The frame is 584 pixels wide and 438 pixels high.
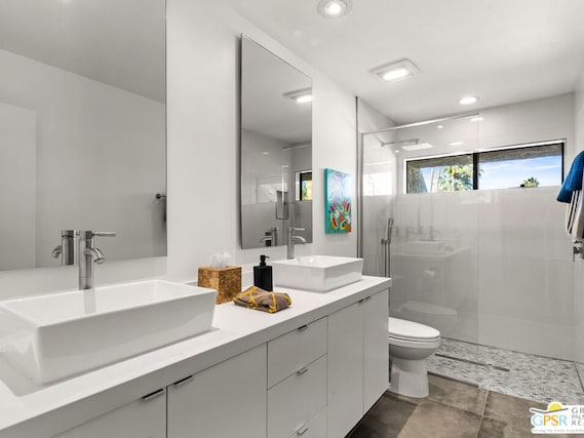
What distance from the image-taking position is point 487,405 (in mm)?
2197

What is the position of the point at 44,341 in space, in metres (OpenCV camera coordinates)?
(-0.54, 0.27, 0.74)

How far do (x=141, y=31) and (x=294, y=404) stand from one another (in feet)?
5.50

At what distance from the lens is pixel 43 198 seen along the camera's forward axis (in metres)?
1.15

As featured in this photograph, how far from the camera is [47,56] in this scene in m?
1.18

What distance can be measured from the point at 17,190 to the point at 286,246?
1444 millimetres

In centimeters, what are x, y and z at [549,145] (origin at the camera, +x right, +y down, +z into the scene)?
(239, -68, 306)

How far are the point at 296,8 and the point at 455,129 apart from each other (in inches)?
63.1

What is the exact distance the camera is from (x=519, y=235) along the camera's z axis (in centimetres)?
290

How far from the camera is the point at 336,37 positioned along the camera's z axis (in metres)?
2.11

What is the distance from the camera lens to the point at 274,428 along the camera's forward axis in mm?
1211

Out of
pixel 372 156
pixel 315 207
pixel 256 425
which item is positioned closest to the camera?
pixel 256 425

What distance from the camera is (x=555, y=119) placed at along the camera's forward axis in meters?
3.01

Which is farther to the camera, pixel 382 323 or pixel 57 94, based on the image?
pixel 382 323

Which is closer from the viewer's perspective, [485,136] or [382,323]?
[382,323]

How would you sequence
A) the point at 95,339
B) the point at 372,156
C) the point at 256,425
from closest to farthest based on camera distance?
1. the point at 95,339
2. the point at 256,425
3. the point at 372,156

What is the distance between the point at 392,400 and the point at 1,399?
7.28ft

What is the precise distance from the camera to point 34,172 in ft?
3.71

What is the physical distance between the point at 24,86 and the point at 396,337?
2.38 meters

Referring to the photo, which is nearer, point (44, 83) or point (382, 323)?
point (44, 83)

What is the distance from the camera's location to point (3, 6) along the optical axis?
1086 mm

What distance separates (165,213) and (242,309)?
548 millimetres

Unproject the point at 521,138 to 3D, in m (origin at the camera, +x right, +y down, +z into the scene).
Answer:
(2.15, -0.75, 3.09)
